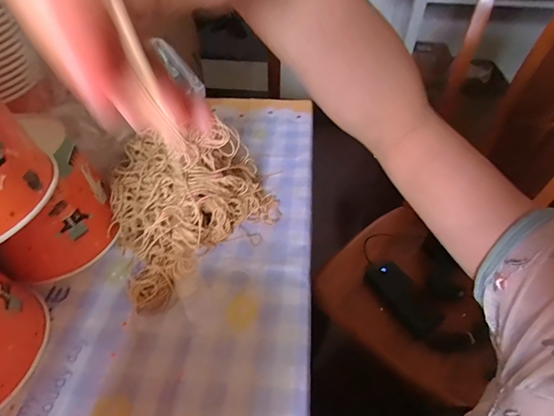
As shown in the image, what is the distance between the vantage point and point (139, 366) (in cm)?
33.3

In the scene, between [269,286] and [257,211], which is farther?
[257,211]

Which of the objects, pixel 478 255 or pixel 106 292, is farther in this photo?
pixel 106 292

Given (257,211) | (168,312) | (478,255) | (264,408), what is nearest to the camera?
(478,255)

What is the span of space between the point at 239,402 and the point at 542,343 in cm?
24.2

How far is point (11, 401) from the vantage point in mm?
314

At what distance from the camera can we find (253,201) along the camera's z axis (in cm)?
46.6

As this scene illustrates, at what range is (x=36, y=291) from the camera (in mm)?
387

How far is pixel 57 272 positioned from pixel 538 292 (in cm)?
45.0

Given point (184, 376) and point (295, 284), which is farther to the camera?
point (295, 284)

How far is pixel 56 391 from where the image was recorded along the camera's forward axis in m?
0.320

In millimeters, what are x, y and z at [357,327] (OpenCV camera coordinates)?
(155, 230, 664)

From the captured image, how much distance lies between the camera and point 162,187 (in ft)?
1.335

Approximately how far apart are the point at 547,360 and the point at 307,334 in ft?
0.737

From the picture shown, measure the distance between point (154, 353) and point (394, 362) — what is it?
45.9 cm

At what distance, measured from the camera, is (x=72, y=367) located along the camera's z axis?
333 millimetres

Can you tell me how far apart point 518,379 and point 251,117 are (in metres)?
0.562

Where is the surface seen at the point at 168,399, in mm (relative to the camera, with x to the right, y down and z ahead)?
(-98, 172, 311)

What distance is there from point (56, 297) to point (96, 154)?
180 mm

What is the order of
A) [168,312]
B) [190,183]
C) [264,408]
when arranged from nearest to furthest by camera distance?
[264,408]
[168,312]
[190,183]

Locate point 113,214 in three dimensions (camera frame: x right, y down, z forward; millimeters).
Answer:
(-202, 8, 428)

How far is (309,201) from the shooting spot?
484mm

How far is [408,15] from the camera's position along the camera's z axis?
1232mm
